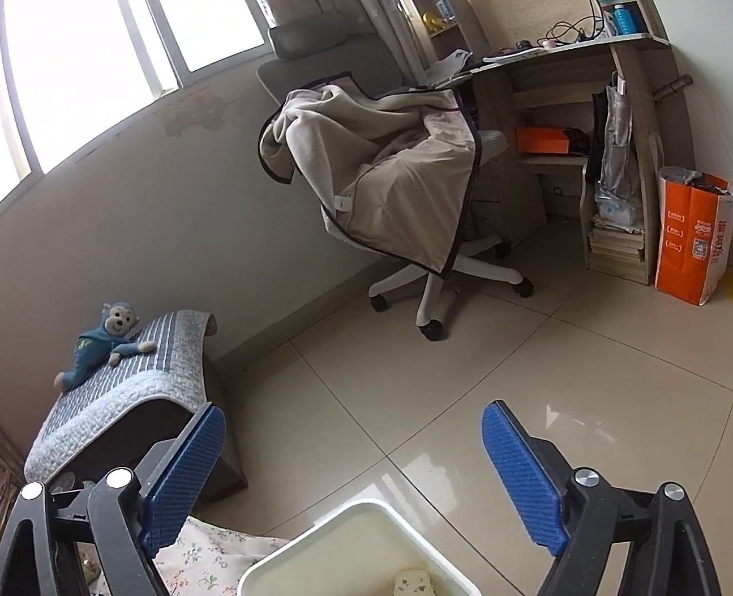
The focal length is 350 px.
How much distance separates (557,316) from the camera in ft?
2.901

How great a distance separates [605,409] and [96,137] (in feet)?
5.484

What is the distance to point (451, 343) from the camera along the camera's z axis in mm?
975

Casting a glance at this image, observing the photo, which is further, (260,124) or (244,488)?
(260,124)

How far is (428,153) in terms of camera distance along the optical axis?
2.514ft

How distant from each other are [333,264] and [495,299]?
0.647 m

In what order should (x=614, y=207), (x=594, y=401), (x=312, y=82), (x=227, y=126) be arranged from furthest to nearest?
(x=227, y=126)
(x=312, y=82)
(x=614, y=207)
(x=594, y=401)

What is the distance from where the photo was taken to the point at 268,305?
1303 millimetres

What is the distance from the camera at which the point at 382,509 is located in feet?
1.129

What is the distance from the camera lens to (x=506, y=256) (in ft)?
4.161

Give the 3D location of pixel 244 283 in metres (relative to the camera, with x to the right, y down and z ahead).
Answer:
(-0.451, -0.056, 1.239)

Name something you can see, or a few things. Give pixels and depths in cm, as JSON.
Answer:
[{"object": "paper cup", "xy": [415, 590], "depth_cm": 38.9}]

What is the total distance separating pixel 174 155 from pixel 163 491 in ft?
4.113

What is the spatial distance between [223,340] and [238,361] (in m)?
0.106

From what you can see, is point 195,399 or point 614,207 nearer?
point 195,399

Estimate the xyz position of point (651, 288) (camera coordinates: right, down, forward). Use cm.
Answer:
(85.1, -4.1, 78.7)

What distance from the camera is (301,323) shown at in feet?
4.487

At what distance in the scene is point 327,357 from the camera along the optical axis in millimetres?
1152
